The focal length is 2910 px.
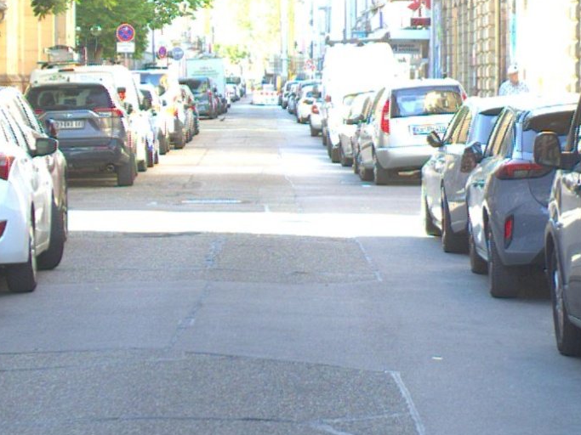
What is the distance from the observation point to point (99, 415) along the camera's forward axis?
13335mm

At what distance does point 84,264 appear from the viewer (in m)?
24.0

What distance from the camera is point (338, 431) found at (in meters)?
12.8

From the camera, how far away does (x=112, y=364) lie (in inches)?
611

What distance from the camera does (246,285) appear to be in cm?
2146

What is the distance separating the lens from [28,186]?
20746 millimetres
